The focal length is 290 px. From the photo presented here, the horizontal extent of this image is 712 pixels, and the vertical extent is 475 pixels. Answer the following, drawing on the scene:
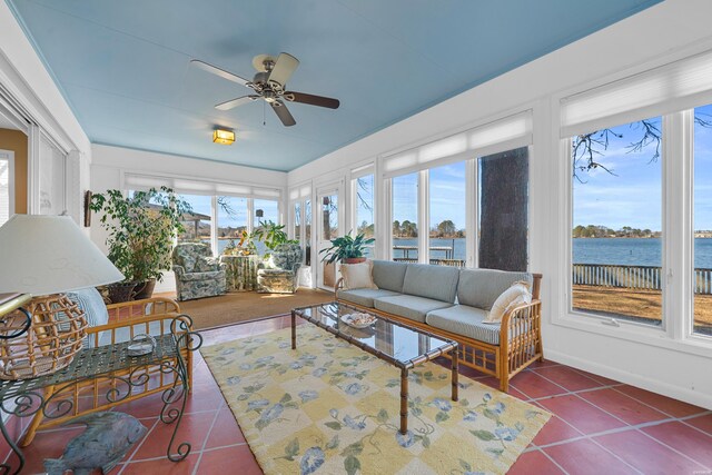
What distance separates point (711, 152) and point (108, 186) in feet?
25.4

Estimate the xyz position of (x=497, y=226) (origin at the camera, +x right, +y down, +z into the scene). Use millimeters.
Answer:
(1546, -121, 3189)

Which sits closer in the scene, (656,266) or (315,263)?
(656,266)

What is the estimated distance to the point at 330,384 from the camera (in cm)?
222

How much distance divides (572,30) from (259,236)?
6.05 meters

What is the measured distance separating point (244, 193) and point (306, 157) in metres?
1.85

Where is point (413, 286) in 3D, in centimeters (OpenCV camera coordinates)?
(69, 59, 350)

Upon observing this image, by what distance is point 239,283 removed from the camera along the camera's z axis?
6.12 metres

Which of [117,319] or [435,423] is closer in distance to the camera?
[435,423]

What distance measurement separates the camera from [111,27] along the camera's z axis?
229cm

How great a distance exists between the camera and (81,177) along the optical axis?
4.37 meters

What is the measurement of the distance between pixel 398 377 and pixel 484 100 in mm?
2953

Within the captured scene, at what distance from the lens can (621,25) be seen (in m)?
2.25

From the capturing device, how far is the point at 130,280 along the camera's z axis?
472 cm

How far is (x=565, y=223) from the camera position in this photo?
2672 mm

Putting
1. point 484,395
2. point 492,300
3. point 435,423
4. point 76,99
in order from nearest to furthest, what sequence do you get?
point 435,423 < point 484,395 < point 492,300 < point 76,99

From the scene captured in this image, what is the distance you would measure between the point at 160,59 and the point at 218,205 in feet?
13.6

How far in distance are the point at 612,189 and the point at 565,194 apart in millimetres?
337

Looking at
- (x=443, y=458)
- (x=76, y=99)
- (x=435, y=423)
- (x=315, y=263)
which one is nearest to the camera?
(x=443, y=458)

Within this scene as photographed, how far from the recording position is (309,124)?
4.32m

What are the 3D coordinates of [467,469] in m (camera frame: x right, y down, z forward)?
(0.54, 1.13, 1.42)

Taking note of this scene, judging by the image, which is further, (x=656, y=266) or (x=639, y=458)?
(x=656, y=266)

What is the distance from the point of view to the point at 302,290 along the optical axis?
607 cm
